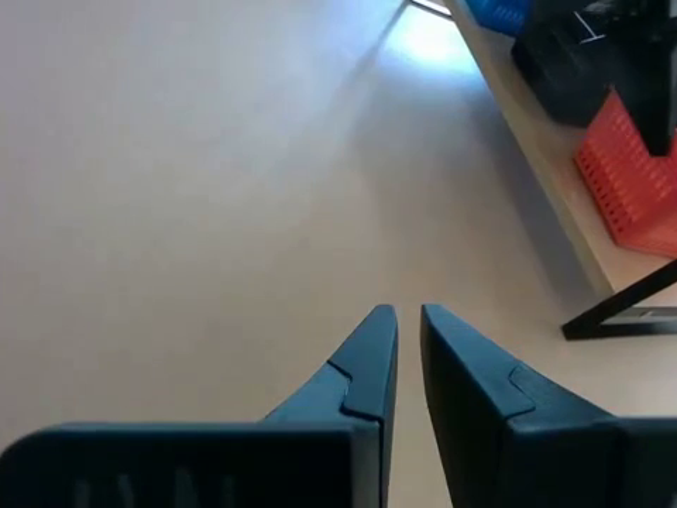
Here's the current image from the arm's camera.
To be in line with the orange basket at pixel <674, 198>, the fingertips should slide 157 millimeters to the right.
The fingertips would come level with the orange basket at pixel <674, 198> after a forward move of 160 millimeters.
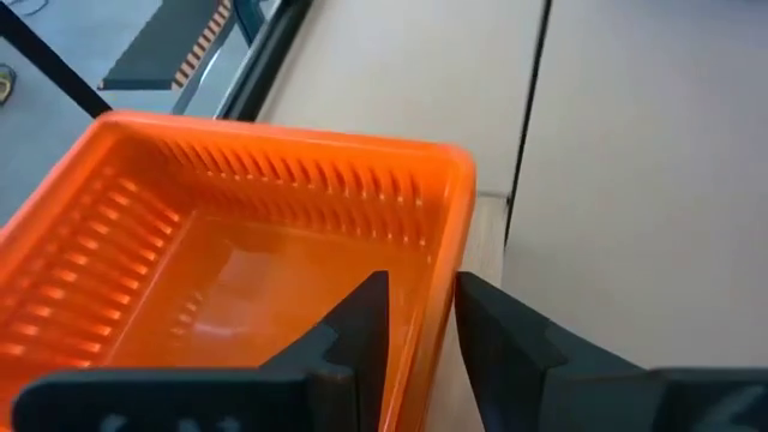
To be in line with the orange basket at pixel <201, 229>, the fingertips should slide 103 millimeters to the left.
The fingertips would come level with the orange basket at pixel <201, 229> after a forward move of 83 millimeters.
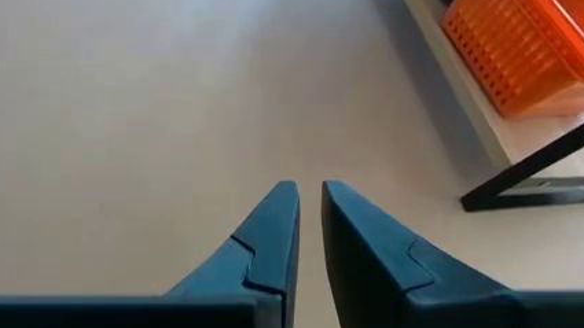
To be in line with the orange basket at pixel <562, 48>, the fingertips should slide 147 millimeters to the right.
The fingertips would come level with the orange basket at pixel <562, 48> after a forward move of 156 millimeters.
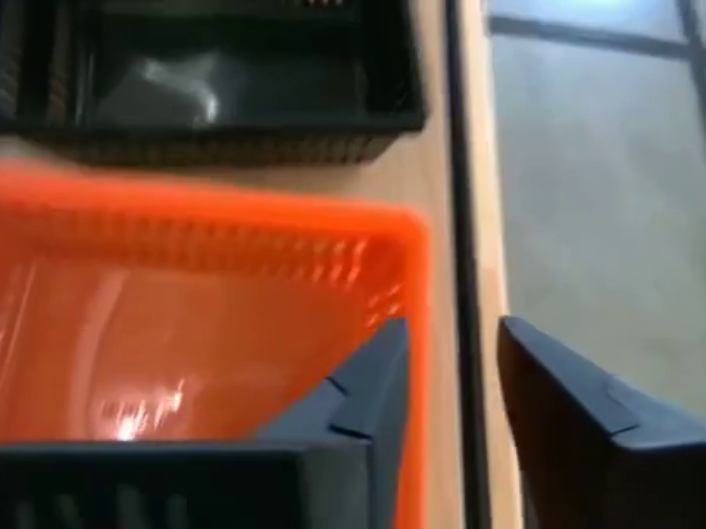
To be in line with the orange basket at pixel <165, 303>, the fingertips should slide 143 millimeters to the left.
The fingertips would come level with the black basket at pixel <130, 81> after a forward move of 196 millimeters.
